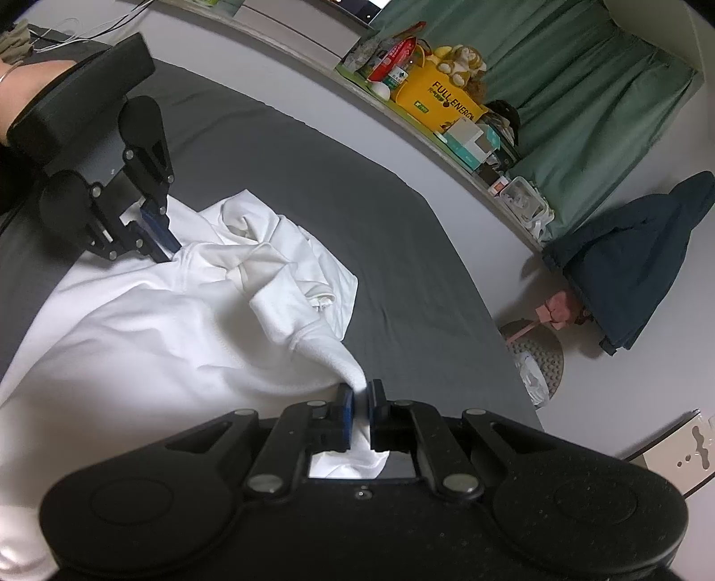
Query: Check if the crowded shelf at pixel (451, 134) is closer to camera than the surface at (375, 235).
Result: no
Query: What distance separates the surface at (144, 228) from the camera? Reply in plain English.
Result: The surface at (144, 228) sits about 0.222 m away.
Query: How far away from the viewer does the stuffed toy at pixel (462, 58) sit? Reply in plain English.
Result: Close to 0.920 m.
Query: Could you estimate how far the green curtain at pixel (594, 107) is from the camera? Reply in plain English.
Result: It's 1.054 m away.
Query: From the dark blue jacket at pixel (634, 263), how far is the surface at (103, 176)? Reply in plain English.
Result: ~1.661 m
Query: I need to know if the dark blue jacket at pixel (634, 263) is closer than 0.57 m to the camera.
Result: no
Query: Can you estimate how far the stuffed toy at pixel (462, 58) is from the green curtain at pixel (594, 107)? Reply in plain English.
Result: The distance is about 0.722 m.
